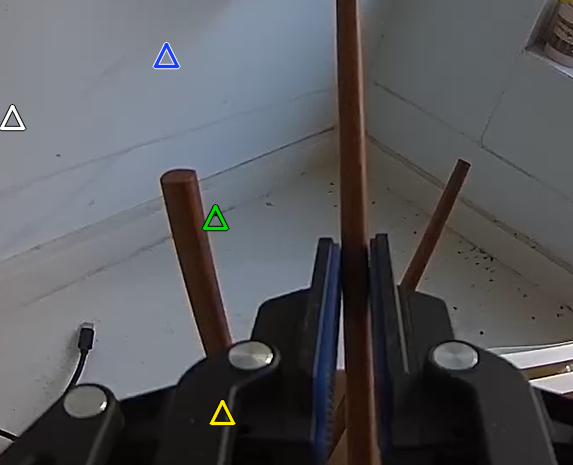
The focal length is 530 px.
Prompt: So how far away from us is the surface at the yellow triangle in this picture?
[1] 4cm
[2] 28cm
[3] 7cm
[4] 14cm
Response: 3

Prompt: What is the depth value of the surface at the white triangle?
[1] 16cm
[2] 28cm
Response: 2

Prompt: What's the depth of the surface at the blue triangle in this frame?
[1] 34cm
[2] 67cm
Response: 1

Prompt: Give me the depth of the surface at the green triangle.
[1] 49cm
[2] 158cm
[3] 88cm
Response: 1

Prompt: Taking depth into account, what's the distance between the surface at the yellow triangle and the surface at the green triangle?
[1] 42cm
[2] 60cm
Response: 1

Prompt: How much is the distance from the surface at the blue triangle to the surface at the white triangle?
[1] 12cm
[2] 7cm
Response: 1

